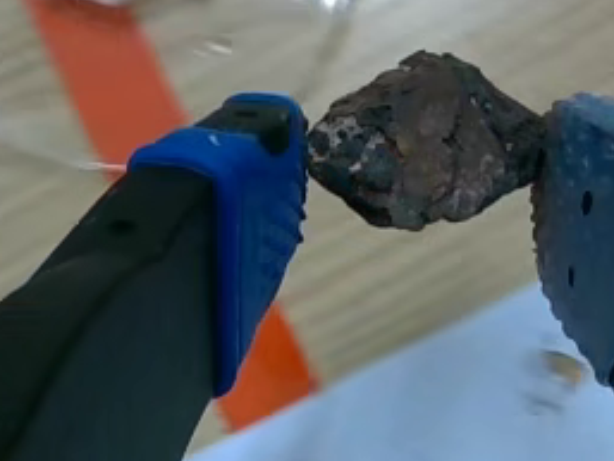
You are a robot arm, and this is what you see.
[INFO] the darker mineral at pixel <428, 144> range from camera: 144 millimetres
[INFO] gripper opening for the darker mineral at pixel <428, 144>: 27 millimetres
